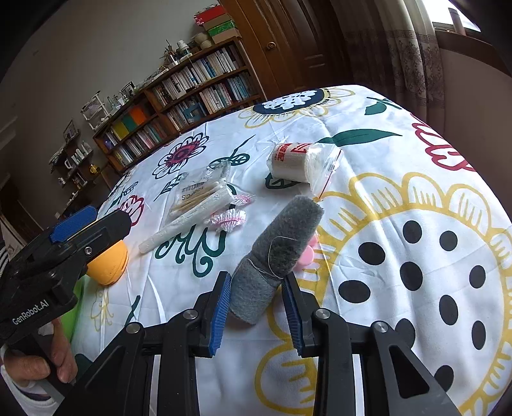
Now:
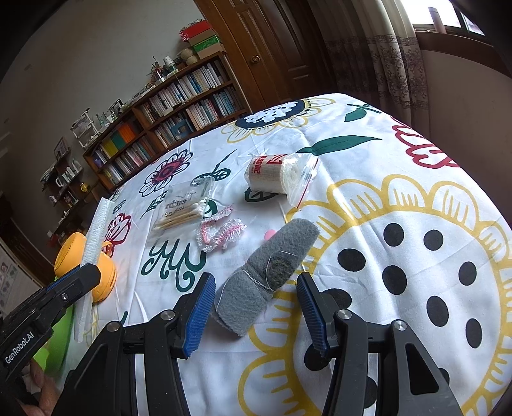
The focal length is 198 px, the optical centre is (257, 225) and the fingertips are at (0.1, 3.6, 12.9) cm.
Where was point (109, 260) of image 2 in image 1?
[121, 243]
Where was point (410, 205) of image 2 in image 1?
[428, 205]
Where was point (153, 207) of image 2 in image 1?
[168, 189]
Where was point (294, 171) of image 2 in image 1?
[317, 161]
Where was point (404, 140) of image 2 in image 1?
[423, 139]
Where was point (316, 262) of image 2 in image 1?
[337, 252]
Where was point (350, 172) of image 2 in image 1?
[371, 165]
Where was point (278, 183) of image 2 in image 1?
[302, 172]
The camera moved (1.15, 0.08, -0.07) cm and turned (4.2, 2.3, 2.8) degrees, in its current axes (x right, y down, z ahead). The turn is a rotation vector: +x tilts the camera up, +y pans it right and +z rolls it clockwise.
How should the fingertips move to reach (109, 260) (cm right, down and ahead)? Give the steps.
Match in image 1: (121, 243)
Lens distortion: too large to triangulate
Estimated depth ≈ 21.2 cm
Right of the camera ≈ -20.2 cm
Down from the camera ≈ 4.9 cm
Offset = (right, down, depth) − fingertips = (-20.2, 4.9, 21.2) − (0.1, 3.6, 12.9) = (-20.3, 1.3, 8.3) cm
If I closed now, would that point be between the fingertips? no
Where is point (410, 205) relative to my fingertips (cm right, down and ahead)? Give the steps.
Match in image 1: (428, 205)
Lens distortion: too large to triangulate
Estimated depth ≈ 12.3 cm
Right of the camera ≈ 12.3 cm
Down from the camera ≈ -1.6 cm
Offset = (right, down, depth) − fingertips = (12.3, -1.6, 12.3) − (0.1, 3.6, 12.9) = (12.2, -5.2, -0.6) cm
If I closed now, would that point be between the fingertips? no
